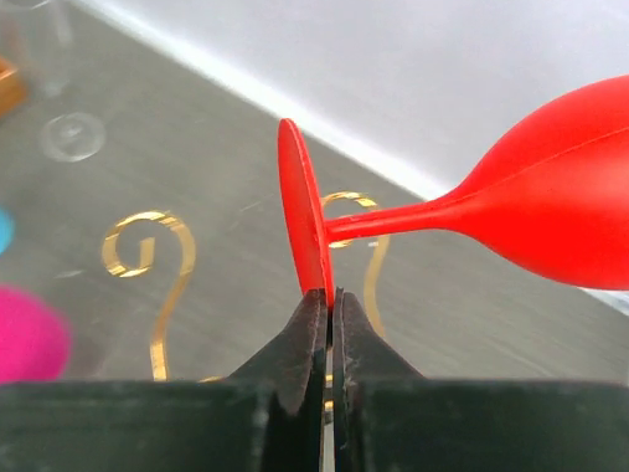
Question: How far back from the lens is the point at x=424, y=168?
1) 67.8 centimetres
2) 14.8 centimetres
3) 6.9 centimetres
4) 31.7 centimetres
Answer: 1

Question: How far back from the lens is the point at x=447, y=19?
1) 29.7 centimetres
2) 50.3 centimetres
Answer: 2

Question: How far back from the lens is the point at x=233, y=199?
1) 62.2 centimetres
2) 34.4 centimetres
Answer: 1

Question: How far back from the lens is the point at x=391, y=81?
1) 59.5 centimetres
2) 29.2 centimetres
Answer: 1

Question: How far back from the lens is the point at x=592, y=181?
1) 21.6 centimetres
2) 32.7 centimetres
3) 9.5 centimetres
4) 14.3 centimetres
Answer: 4

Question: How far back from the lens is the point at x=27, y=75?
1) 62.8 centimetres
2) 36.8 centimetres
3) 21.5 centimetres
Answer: 1

